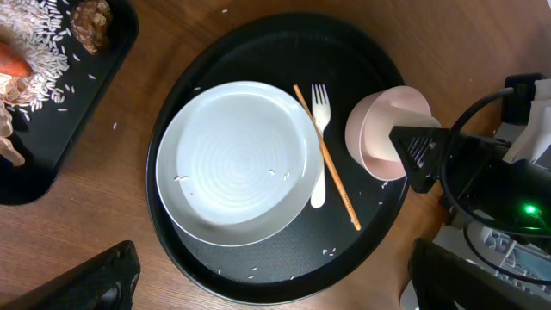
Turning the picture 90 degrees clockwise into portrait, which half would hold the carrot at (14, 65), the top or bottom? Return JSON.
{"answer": "top"}
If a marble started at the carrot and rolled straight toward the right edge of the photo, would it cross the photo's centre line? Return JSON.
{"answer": "yes"}
